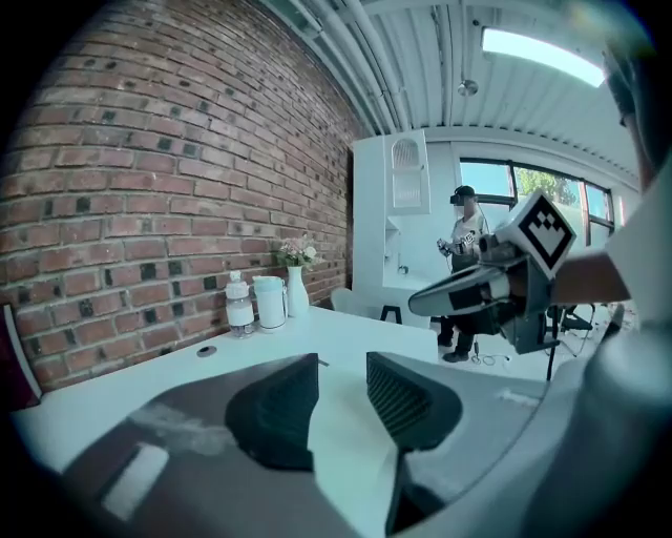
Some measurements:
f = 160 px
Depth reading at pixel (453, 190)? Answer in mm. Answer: 1755
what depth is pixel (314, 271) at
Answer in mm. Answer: 875
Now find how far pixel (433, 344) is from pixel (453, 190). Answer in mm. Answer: 2287
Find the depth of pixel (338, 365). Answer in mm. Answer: 332
